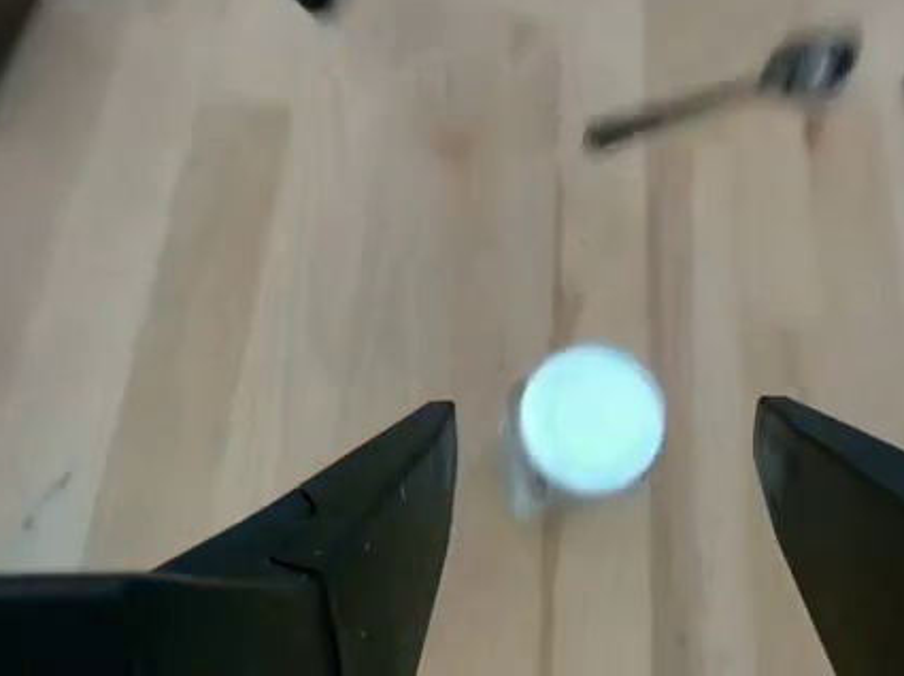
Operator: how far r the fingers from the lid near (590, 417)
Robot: 10 centimetres
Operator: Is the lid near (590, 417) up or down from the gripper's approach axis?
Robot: down
